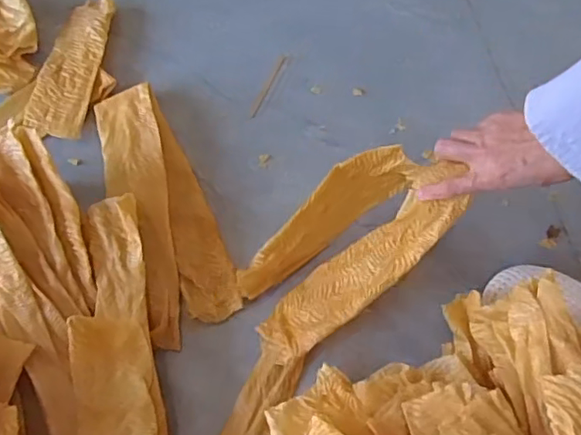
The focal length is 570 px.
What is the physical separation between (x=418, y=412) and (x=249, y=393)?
184mm

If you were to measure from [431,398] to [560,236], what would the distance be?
293 mm

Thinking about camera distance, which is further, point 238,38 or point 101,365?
point 238,38

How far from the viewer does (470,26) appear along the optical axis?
31.42 inches

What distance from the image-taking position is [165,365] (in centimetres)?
60.0

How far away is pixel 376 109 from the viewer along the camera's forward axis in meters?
0.74

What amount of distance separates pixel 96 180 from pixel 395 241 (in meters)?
0.37

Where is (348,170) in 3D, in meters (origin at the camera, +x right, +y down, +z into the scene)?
(0.062, -0.051, 0.629)

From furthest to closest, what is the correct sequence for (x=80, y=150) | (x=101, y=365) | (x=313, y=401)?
(x=80, y=150), (x=101, y=365), (x=313, y=401)

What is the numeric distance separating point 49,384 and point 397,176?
0.42 m

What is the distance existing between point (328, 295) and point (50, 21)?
561mm

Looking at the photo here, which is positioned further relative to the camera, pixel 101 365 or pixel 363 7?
pixel 363 7

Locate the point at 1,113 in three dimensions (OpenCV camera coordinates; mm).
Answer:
(-375, -135, 715)

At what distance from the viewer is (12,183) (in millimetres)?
586

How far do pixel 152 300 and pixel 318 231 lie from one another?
19.5cm

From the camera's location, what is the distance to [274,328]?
0.59 m

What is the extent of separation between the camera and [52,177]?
579 mm

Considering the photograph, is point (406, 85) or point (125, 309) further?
point (406, 85)

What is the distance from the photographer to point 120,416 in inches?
20.97

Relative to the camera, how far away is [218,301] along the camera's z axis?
618mm

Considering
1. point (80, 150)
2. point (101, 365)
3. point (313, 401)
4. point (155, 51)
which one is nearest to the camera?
point (313, 401)

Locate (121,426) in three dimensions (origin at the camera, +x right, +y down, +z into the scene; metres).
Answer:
(-0.159, 0.197, 0.531)

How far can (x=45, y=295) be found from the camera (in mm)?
562
